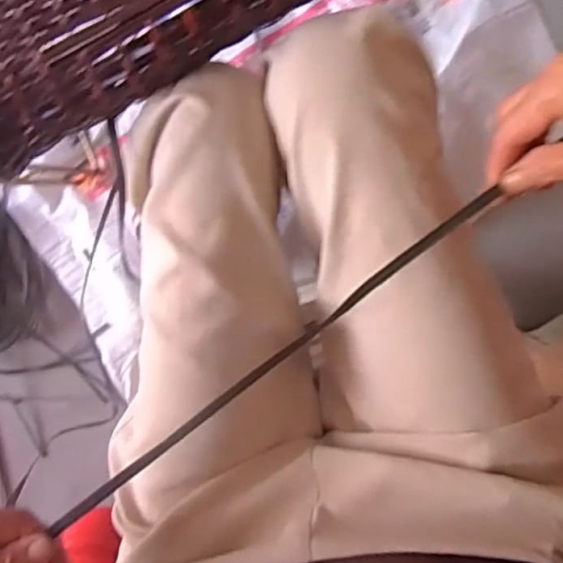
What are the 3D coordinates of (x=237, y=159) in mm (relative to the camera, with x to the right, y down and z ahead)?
(-28, -79, 378)

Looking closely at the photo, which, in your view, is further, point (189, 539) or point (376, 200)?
point (189, 539)

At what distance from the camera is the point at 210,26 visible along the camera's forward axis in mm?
355

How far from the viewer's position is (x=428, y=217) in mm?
367

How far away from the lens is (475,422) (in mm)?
389

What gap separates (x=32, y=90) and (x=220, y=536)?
1.027ft

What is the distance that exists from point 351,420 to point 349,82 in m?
0.237

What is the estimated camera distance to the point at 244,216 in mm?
384

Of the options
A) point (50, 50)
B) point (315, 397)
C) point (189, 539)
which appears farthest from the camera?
point (315, 397)

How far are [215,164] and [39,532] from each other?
0.236 meters

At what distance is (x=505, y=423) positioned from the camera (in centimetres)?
39.0

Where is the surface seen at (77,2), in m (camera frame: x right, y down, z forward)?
(-0.128, -0.175, 0.353)

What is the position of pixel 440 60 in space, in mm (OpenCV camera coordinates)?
(198, -279, 761)

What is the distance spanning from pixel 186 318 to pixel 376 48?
20.6 centimetres

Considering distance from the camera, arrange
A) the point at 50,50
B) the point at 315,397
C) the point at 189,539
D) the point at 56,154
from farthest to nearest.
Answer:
the point at 56,154, the point at 315,397, the point at 189,539, the point at 50,50

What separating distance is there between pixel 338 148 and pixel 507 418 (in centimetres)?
19.5

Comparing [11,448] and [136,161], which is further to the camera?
[11,448]

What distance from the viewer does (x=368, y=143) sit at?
0.357 meters

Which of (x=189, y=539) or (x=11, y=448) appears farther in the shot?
(x=11, y=448)

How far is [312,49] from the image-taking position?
1.197 ft

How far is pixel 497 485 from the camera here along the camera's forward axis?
38.0 cm

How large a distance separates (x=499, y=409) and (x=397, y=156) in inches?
6.55

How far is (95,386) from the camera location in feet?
2.677
